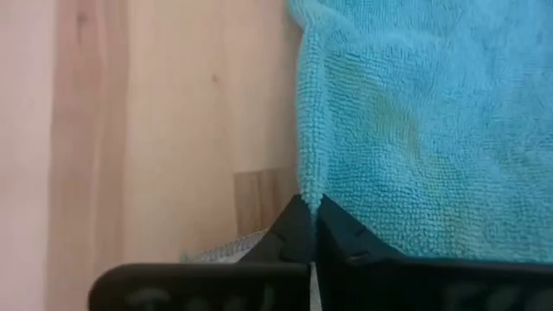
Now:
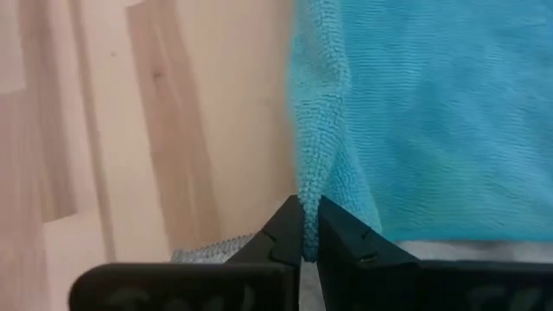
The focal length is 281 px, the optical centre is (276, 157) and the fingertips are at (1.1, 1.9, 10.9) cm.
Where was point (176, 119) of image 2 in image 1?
[96, 77]
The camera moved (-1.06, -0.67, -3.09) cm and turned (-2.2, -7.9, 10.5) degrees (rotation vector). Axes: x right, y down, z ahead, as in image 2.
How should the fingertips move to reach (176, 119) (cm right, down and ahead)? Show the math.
Match in image 1: (96, 77)
Lens distortion: small
With the camera's turn undone = (96, 77) rotated by (2.2, 7.9, -10.5) degrees = (134, 100)
Parallax in x = 134 − 176 = -42 px
Pixels from centre = 134 − 276 = -142 px
Depth = (focal length × move right − pixels from centre × move ahead) / parallax = (281 × (-1.06) − (-142) × (-3.09)) / (-42) = (-297.86 − 438.78) / (-42) = -736.64 / (-42) = 17.5 cm
Right of the camera = (x − centre x) × depth / focal length = (176 − 276) × 17.5 / 281 = -6.2 cm
Down from the camera = (y − centre y) × depth / focal length = (119 − 157) × 17.5 / 281 = -2.4 cm
From the fingertips = (right, down, depth) − fingertips = (-6.2, -2.4, 17.5) − (1.1, 1.9, 10.9) = (-7.3, -4.3, 6.6) cm
Would the fingertips close on that exact spot? no
